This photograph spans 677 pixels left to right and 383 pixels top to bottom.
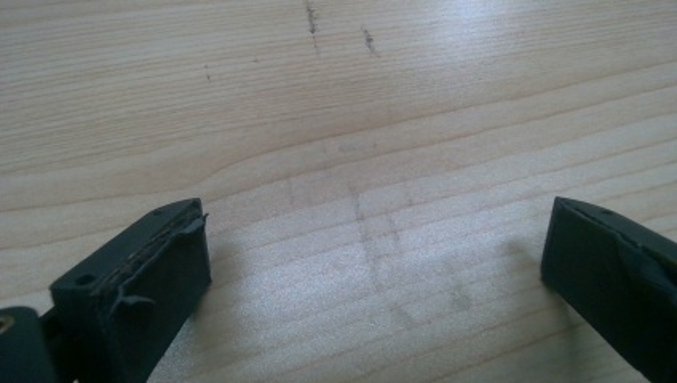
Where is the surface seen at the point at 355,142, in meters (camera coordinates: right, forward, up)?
(0.006, 0.118, 0.017)

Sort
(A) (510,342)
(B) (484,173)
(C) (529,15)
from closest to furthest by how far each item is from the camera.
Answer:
(A) (510,342) → (B) (484,173) → (C) (529,15)

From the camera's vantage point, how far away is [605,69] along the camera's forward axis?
0.135m

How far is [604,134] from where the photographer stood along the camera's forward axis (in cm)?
12.1

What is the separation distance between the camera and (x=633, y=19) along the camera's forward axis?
14.7 centimetres

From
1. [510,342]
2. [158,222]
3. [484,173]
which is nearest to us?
[158,222]

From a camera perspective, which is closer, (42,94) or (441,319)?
(441,319)

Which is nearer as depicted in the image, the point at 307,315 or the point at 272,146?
the point at 307,315

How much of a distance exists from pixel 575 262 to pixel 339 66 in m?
0.100

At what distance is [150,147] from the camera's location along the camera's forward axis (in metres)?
0.115

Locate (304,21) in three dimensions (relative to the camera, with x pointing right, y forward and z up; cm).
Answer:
(-1.4, 14.3, 7.1)

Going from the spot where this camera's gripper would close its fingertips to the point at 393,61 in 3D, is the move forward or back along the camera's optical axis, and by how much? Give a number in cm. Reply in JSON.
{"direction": "forward", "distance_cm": 2.1}

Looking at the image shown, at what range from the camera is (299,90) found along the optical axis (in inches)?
5.00

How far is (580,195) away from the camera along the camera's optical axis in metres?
0.111

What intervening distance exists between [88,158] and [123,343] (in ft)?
0.268

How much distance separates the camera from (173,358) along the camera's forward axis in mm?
83

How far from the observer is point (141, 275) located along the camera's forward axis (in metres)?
0.061

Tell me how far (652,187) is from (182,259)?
0.142 m

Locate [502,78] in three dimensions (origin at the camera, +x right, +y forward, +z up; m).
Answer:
(0.063, 0.132, 0.043)

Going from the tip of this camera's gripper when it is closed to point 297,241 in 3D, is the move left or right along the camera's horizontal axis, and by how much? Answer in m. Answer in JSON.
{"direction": "left", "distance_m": 0.022}

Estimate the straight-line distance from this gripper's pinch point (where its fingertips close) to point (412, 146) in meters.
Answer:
0.028

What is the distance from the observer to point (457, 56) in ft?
0.448

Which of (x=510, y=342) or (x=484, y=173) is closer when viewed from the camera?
(x=510, y=342)

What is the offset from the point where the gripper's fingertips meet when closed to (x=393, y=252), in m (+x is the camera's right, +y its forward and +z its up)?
(0.007, -0.011, -0.011)

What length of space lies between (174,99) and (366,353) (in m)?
0.106

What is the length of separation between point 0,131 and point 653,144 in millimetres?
225

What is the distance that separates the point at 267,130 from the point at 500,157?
8.0cm
